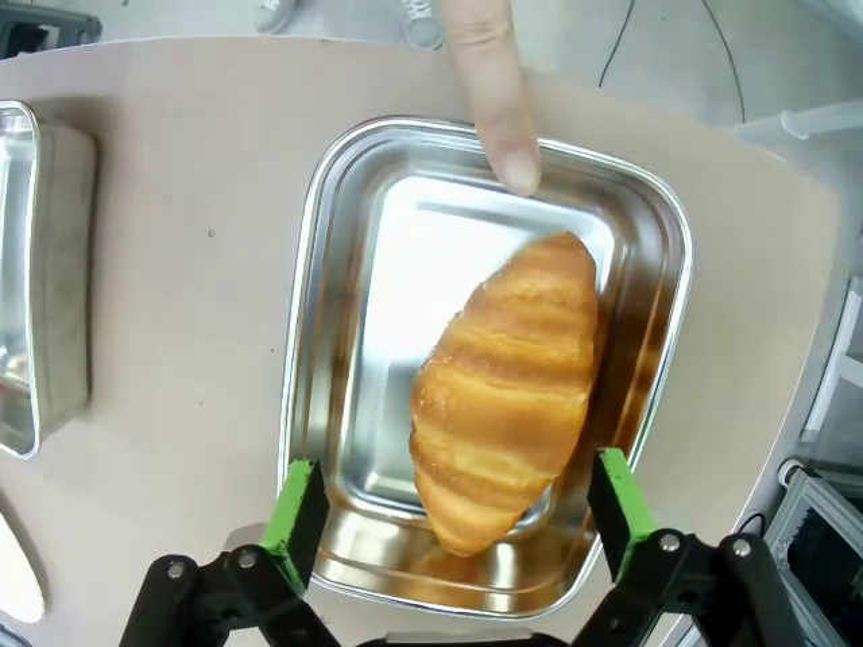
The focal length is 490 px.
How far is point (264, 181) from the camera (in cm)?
20.2
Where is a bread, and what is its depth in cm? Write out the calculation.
Position in the image: (502, 387)
Edge pixels: (437, 346), (578, 435)
Apparent size = √((578 - 437)² + (435 - 346)²) = 167 px
Physical size ≈ 6.3 cm
Distance = focal length × physical size / apparent size = 490 × 6.3 / 167 = 18.5 cm
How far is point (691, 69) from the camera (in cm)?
93.4
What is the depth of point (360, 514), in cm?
22.7
